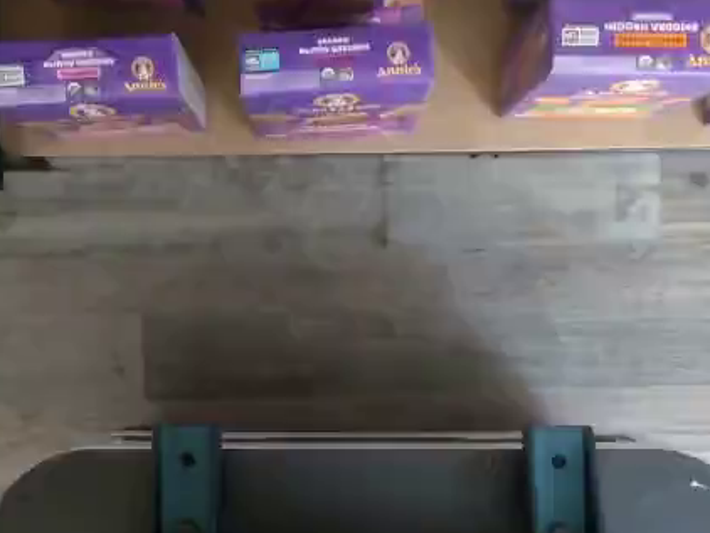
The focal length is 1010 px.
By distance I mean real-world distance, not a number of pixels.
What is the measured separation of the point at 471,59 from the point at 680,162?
0.238 meters

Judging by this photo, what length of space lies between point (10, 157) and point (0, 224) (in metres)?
0.068

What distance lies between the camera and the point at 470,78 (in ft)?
3.080

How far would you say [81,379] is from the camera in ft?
3.252

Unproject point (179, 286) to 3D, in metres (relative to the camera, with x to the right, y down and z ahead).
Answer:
(-0.174, 0.020, 0.997)

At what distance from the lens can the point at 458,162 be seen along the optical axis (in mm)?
1009

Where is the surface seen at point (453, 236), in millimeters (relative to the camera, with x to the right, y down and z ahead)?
(97, -30, 1006)

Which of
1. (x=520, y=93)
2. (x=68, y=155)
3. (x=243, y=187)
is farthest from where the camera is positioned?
(x=243, y=187)

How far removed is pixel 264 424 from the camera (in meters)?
0.994

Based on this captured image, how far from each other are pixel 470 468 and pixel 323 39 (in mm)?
315

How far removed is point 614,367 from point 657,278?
9.6cm

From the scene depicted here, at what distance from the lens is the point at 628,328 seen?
1.008 metres

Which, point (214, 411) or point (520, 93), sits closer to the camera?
point (520, 93)

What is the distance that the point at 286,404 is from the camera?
0.996 metres

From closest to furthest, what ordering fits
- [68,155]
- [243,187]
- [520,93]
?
[520,93], [68,155], [243,187]

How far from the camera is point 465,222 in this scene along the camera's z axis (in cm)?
100.7

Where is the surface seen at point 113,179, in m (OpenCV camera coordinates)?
(-0.240, -0.087, 0.999)

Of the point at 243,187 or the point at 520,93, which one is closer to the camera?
the point at 520,93

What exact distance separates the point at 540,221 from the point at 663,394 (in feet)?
0.677

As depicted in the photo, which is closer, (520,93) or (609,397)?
(520,93)

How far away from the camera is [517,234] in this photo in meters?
1.008

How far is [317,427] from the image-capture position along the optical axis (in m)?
0.996

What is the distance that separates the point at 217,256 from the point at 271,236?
0.188 ft
